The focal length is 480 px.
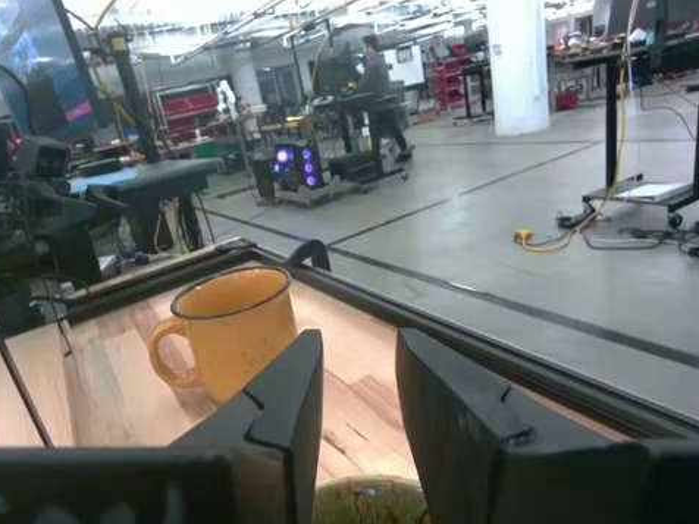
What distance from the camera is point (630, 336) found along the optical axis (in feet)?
6.439

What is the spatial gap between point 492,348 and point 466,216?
345.4cm

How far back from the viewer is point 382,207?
4.401 metres

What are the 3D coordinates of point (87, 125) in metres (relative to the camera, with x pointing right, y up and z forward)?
(-0.522, 0.272, 0.907)

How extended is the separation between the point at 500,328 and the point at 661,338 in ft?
1.959

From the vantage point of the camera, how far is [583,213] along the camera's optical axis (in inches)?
131.94

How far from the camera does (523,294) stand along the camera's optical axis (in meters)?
2.466

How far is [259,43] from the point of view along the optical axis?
4.996 metres

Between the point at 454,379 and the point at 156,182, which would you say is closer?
the point at 454,379

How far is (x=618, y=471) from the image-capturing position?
41 millimetres

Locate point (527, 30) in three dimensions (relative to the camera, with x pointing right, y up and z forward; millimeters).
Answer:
(1839, 2407, 5075)

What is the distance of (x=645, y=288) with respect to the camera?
2311 millimetres

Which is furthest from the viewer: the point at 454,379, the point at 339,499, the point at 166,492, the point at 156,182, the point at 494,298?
the point at 494,298

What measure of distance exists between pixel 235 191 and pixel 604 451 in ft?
19.958

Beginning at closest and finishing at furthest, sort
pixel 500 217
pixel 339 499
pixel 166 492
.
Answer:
pixel 166 492, pixel 339 499, pixel 500 217

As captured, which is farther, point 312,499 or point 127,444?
point 127,444

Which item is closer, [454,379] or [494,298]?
[454,379]

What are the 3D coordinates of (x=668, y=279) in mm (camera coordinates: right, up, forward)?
(1497, -83, 2345)

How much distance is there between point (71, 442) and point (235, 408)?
35.5 centimetres

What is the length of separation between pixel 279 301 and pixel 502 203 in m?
3.759

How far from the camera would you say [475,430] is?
6.6 centimetres

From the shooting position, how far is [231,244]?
860mm

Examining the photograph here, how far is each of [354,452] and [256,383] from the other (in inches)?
11.74
